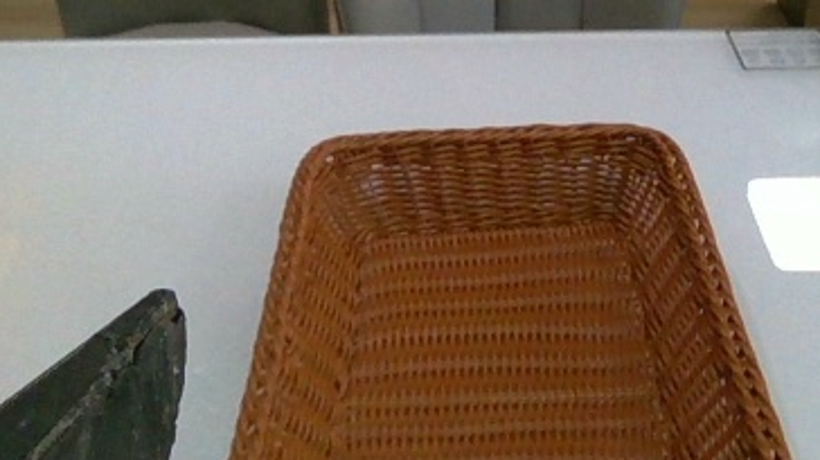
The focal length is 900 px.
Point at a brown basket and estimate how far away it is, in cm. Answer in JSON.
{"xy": [510, 440], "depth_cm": 46.1}
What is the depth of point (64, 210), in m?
0.640
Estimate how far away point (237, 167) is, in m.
0.675
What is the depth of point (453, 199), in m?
0.589
